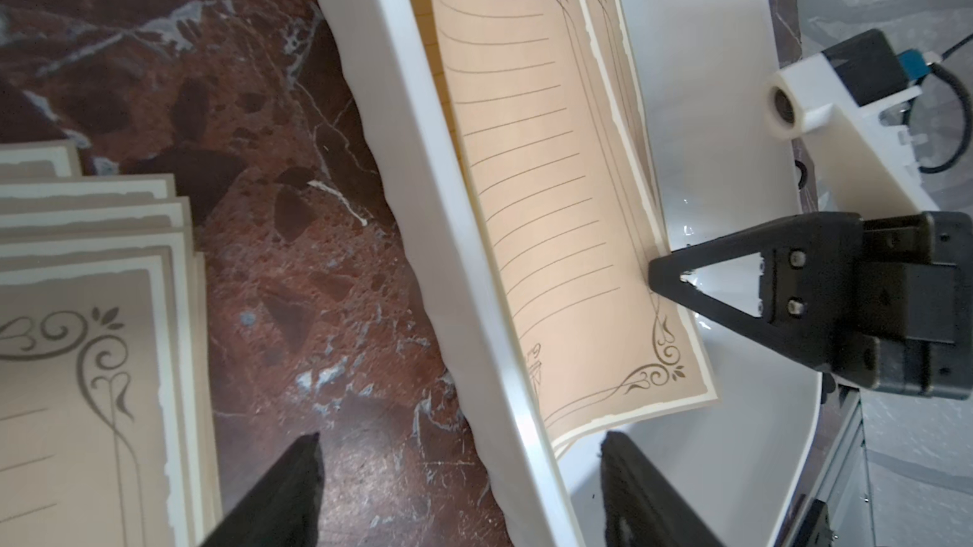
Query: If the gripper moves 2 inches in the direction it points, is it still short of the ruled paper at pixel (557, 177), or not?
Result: yep
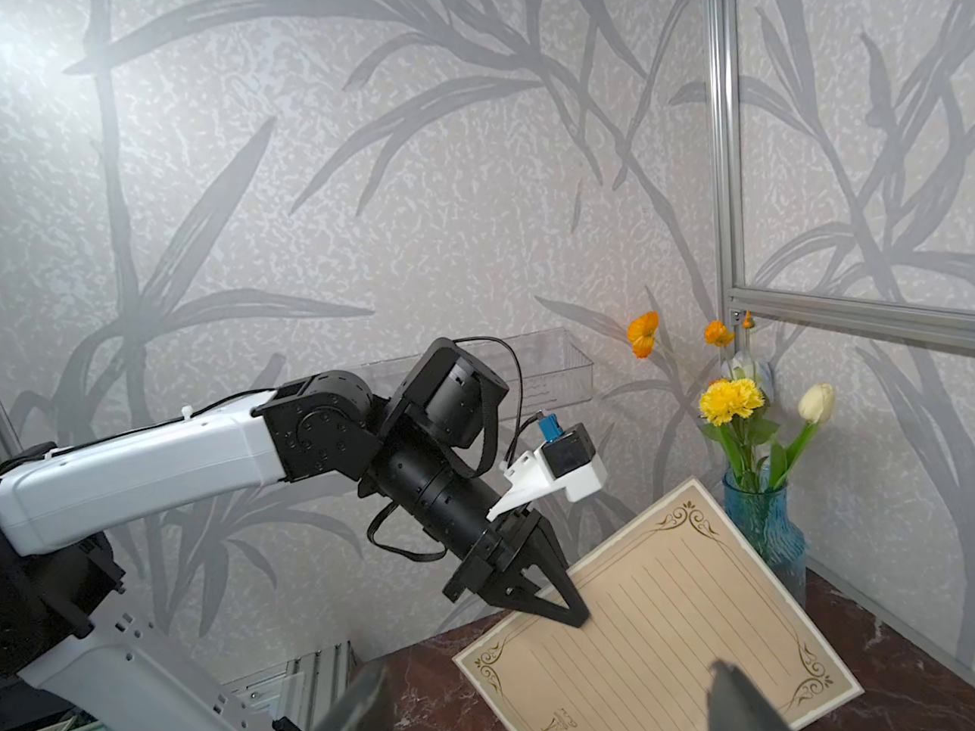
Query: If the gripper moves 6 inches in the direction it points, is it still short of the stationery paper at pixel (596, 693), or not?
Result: yep
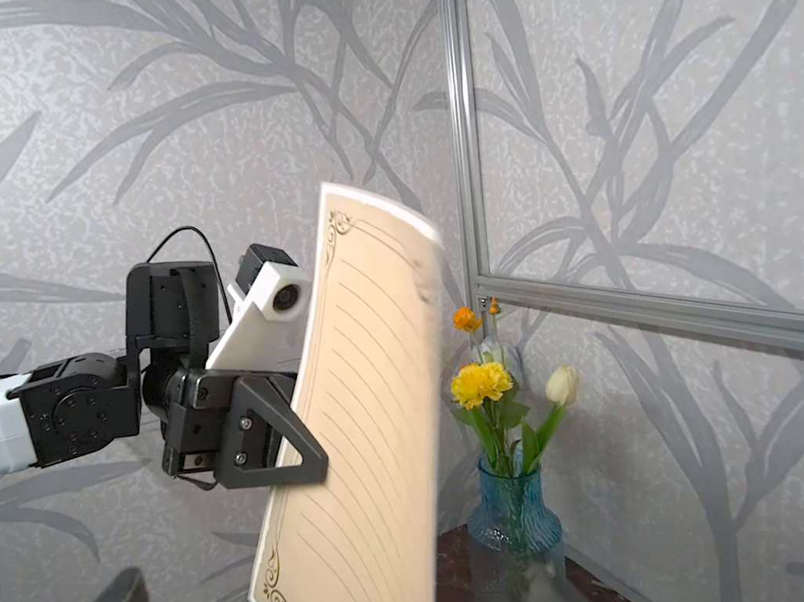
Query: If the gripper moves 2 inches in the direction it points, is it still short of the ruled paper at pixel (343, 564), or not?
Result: yep
